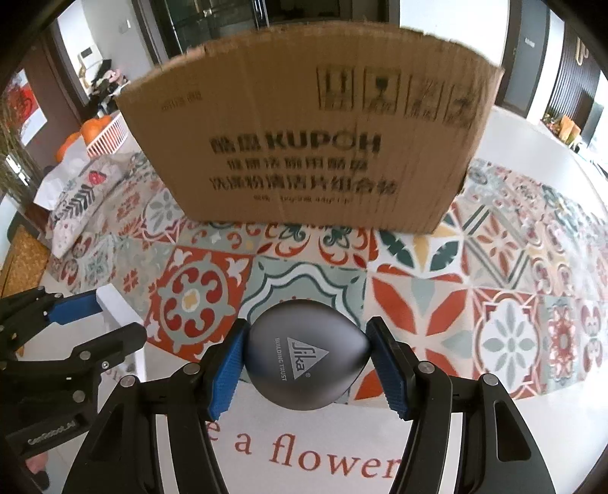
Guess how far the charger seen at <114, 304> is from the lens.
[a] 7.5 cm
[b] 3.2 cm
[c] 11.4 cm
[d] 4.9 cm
[c]
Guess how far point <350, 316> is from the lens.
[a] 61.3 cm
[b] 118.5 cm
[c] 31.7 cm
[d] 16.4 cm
[d]
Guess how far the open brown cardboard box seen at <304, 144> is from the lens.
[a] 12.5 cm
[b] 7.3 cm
[a]
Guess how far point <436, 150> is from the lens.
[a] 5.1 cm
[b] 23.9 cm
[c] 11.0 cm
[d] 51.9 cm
[c]
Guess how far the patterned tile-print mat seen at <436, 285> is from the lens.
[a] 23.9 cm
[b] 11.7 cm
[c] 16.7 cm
[c]
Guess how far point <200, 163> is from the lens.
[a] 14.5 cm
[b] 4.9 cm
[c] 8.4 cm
[a]
